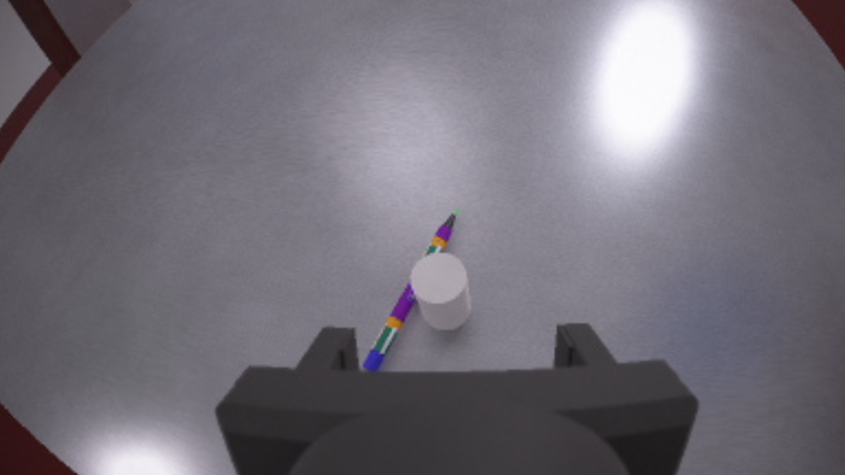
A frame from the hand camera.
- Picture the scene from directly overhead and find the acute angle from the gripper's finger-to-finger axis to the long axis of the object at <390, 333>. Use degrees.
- Approximately 64°
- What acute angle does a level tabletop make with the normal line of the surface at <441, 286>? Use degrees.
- Approximately 90°
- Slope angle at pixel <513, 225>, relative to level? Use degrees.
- Approximately 0°
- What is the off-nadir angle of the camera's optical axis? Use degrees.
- Approximately 33°
